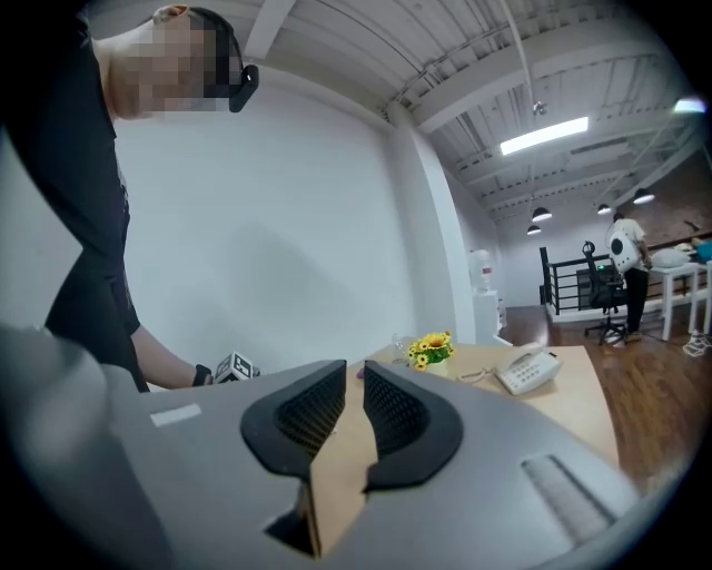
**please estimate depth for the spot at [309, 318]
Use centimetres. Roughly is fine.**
75 centimetres

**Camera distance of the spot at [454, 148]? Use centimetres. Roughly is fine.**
196 centimetres

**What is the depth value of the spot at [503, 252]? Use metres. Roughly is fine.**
4.16 metres

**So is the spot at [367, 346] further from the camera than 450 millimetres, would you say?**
Yes

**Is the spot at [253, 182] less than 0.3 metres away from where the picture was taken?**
No

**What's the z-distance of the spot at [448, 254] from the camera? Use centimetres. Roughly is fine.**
117 centimetres

